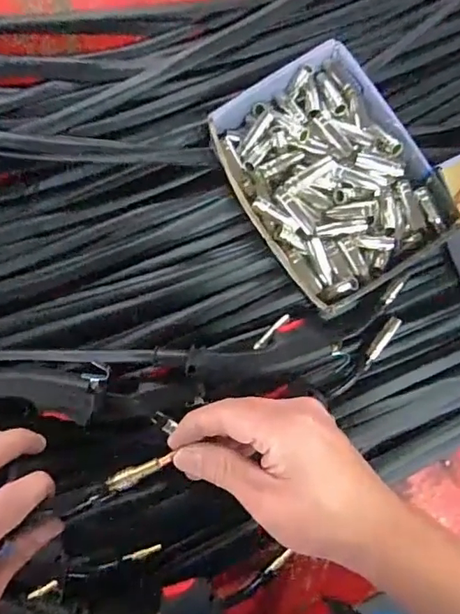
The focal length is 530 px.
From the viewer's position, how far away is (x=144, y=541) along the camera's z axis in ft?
1.922

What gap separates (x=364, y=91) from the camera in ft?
1.879

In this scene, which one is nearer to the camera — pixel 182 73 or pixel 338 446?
pixel 338 446

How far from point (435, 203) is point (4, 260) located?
19.37 inches

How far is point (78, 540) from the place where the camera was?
57.3cm

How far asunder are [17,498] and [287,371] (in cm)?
30.8

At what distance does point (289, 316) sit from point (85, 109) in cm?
33.8

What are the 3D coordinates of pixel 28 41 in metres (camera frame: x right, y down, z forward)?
(-0.248, -0.327, 0.652)

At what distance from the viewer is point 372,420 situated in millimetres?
602

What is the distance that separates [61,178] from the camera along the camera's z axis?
62.2 cm

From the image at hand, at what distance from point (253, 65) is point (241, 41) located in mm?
35

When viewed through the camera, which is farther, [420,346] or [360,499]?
[420,346]

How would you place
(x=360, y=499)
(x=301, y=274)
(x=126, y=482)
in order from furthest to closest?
(x=301, y=274)
(x=126, y=482)
(x=360, y=499)

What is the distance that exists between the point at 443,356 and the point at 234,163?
12.94 inches

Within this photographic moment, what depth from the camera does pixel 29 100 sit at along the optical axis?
0.621 metres

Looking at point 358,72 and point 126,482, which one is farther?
point 358,72

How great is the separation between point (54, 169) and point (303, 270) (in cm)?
31.5

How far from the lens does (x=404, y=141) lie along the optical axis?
56.1cm

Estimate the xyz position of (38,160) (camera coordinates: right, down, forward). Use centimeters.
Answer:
(-22.1, -17.0, 61.2)

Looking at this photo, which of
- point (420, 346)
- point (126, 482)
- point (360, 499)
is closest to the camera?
point (360, 499)

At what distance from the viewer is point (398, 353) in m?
0.595

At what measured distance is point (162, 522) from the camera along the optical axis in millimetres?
593

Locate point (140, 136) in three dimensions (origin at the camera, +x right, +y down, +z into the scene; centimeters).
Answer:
(-10.7, -20.4, 63.1)
